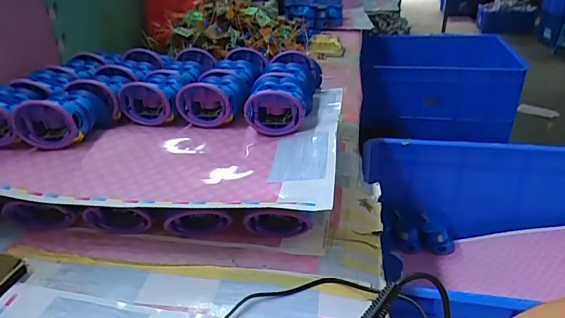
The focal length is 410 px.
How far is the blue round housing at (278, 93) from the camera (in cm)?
65.7
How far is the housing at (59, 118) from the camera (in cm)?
56.8
